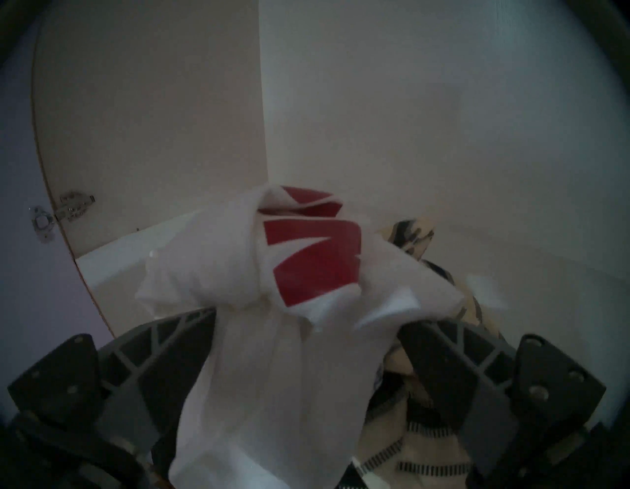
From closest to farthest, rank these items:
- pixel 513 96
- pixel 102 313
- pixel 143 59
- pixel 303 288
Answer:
pixel 303 288
pixel 102 313
pixel 513 96
pixel 143 59

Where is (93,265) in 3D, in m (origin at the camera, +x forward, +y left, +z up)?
(0.348, 0.366, -0.041)

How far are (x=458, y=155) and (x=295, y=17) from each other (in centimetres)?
47.0

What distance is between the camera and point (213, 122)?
1.761ft

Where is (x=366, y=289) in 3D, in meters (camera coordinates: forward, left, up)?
(0.085, -0.020, -0.017)

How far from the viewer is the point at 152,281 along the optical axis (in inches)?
3.78

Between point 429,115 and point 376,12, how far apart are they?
0.732ft

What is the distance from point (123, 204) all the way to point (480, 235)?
69.7 cm

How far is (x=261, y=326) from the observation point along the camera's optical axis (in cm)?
8.6

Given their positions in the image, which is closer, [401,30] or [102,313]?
[102,313]

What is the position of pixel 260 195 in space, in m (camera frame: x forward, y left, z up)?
(0.099, 0.021, 0.019)

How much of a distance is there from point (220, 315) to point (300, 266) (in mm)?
40

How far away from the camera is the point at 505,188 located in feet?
1.251

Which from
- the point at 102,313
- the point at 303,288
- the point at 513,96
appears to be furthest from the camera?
the point at 513,96

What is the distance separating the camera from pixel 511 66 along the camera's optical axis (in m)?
0.295

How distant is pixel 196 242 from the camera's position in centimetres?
9.5

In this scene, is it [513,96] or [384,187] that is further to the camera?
[384,187]

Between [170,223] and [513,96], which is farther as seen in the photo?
[170,223]

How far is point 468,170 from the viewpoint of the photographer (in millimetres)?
409

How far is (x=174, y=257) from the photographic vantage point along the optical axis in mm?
96

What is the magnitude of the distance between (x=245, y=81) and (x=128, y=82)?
28.6 cm

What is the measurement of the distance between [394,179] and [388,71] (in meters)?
0.210

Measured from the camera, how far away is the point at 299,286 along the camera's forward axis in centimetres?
7.6
